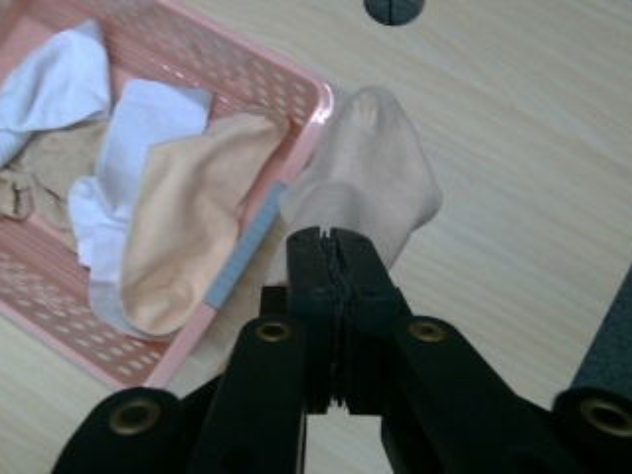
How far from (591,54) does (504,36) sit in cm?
6.6

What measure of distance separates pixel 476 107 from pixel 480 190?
65mm

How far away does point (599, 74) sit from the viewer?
13.39 inches

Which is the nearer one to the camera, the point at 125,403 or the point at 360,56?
the point at 125,403

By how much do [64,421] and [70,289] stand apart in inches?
3.85

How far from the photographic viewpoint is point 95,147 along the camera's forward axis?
0.312 meters

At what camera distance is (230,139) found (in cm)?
28.8

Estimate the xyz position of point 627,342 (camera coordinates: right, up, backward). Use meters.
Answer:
(0.632, -0.215, -0.914)

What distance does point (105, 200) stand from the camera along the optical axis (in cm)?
28.6

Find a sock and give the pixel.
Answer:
(368, 178)

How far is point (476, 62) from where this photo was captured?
0.341m

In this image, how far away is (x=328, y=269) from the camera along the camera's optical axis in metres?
0.093

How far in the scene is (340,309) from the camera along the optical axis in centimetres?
8.4

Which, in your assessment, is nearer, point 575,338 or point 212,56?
point 212,56

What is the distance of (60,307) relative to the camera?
27.0cm

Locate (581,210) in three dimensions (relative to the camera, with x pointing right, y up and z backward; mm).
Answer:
(194, 20, -327)

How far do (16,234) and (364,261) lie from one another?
0.332m

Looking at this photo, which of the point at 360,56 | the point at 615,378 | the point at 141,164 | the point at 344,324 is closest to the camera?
the point at 344,324
